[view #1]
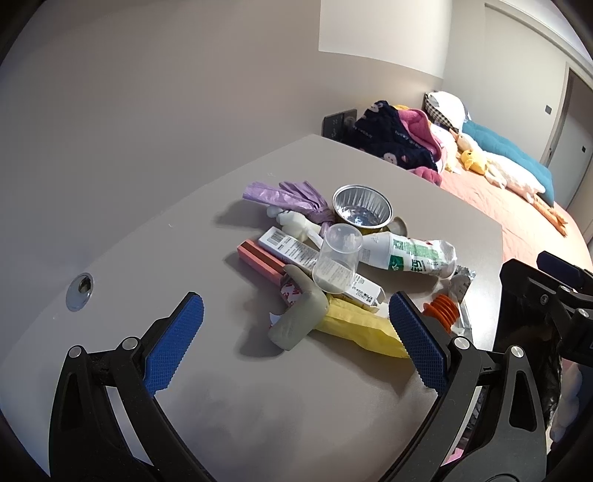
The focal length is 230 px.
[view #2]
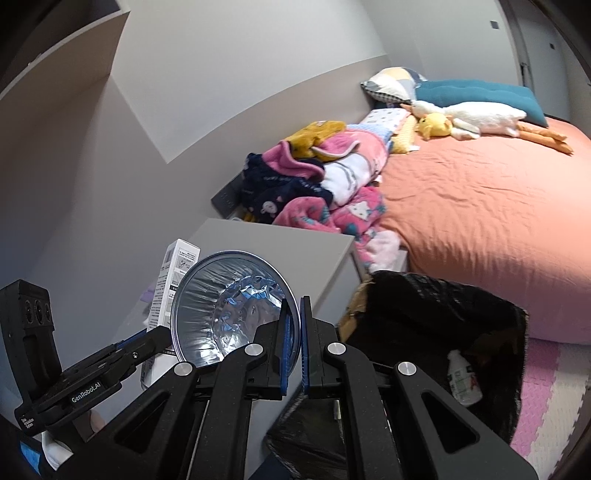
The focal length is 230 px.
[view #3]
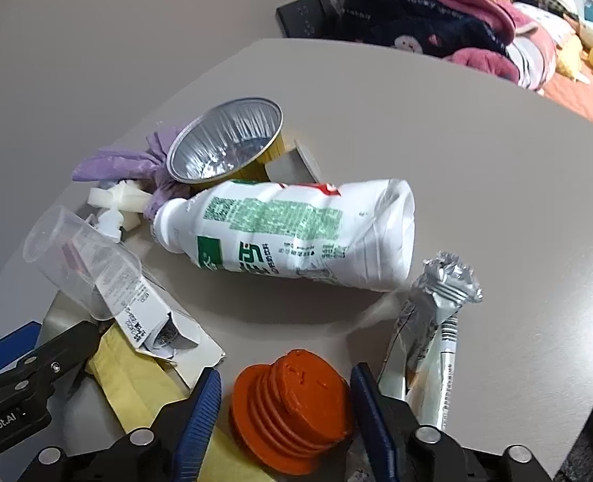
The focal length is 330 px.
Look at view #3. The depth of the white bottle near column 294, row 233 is thirteen centimetres.
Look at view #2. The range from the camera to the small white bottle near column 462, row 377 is thirty-one centimetres.
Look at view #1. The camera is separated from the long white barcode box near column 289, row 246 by twenty-four centimetres.
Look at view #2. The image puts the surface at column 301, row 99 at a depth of eighty-eight centimetres.
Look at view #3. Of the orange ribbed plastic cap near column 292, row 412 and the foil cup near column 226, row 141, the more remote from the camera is the foil cup.
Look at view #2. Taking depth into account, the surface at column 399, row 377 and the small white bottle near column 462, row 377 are forty-four centimetres apart.
